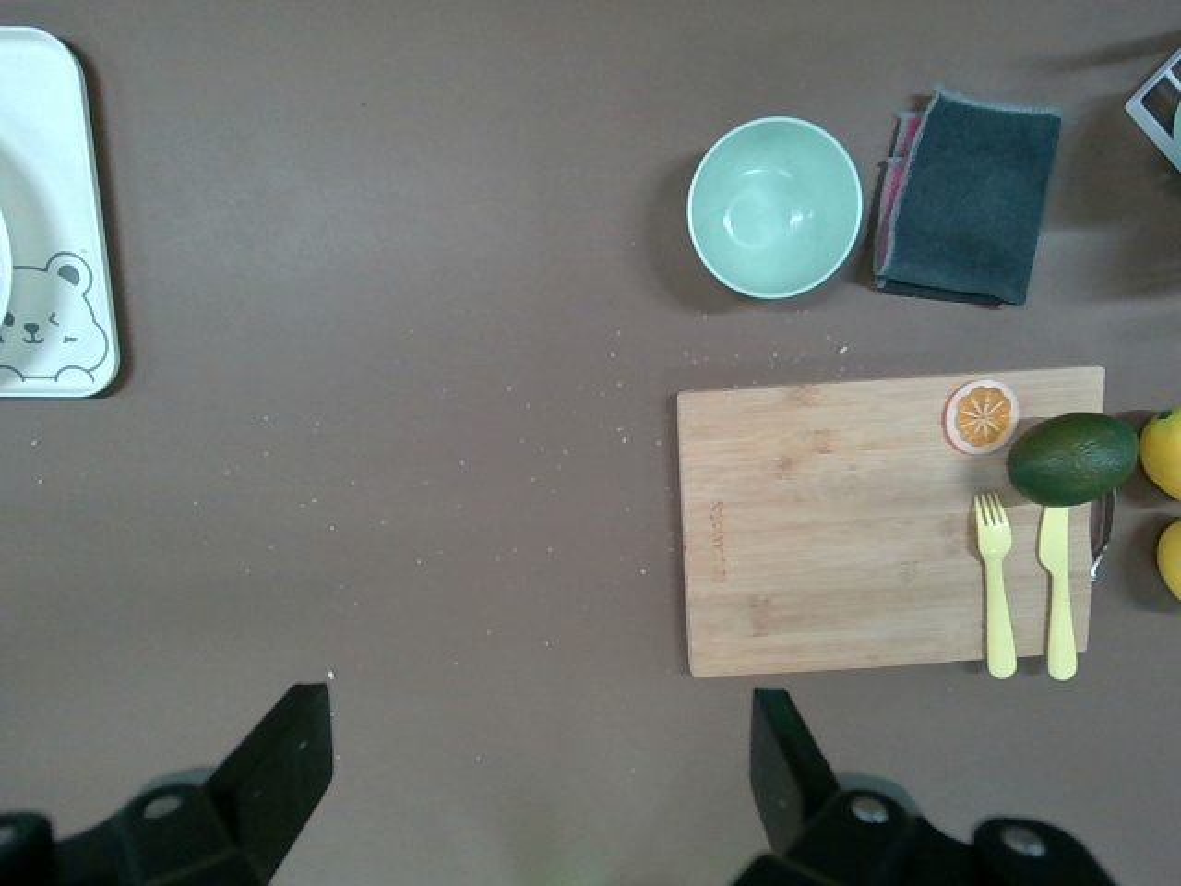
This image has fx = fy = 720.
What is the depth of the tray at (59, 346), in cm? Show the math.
Real size: about 26.1 cm
Edge pixels: (59, 41), (59, 395)
Apparent size = 395 - 41 = 354 px
Distance from the camera = focal length * real size / apparent size = 720 * 26.1 / 354 = 53.1 cm
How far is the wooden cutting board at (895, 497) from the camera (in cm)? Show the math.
Real size: about 23.6 cm
Edge pixels: (888, 380), (906, 662)
Apparent size = sqrt((906 - 888)^2 + (662 - 380)^2) = 283 px
Distance from the camera = focal length * real size / apparent size = 720 * 23.6 / 283 = 60.0 cm
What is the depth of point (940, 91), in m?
0.511
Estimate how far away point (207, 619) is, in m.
0.605
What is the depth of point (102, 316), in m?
0.555
